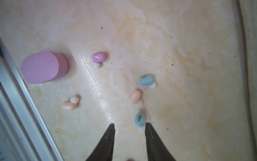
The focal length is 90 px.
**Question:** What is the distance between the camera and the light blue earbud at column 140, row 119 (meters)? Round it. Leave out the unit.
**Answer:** 0.14

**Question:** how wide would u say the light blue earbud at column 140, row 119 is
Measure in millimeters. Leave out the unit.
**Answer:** 17

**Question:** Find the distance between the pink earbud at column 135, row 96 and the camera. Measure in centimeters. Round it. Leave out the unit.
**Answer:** 15

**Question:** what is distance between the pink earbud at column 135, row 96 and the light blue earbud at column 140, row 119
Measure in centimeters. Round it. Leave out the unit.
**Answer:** 4

